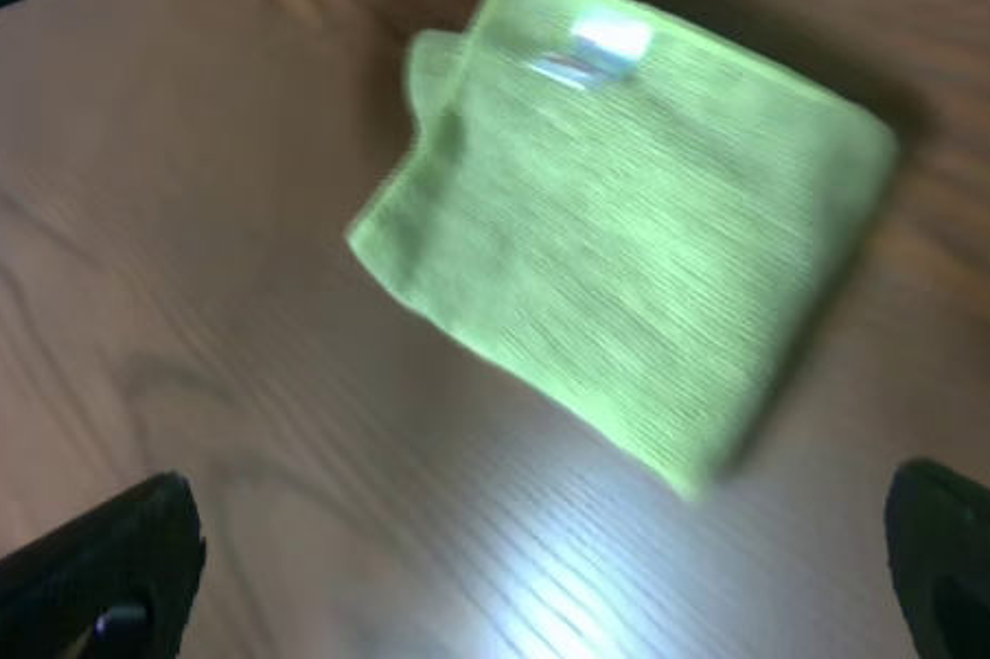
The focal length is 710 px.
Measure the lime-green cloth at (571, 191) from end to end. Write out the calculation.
True size ≈ 15.4 cm
Edge pixels: (409, 102), (802, 318)
Size in the image = √((802 − 409)² + (318 − 102)²) = 448 px
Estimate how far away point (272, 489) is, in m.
0.319
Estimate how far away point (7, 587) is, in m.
0.065
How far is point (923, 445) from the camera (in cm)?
20.4
